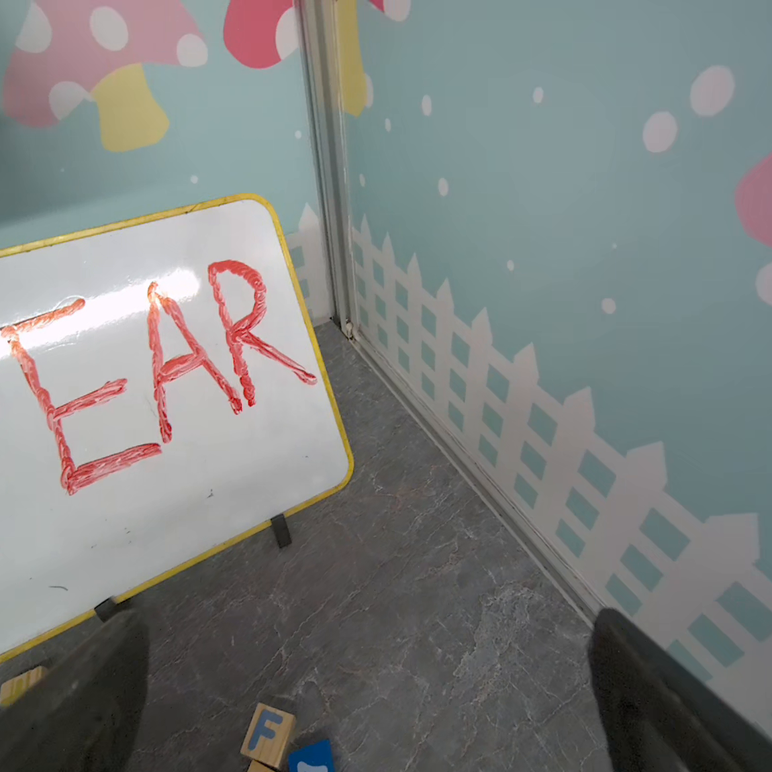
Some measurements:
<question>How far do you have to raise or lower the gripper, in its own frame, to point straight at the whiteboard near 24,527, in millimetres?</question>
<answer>165 mm down</answer>
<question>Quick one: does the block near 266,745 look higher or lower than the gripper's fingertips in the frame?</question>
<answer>lower</answer>
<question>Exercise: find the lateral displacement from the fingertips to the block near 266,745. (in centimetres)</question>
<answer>7.6 cm left</answer>
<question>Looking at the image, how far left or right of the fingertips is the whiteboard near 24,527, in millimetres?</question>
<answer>279 mm left</answer>
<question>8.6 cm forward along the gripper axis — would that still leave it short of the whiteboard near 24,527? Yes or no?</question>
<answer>yes</answer>
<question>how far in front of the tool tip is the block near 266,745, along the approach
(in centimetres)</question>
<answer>12.0 cm</answer>
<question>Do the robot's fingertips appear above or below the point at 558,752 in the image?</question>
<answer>above</answer>
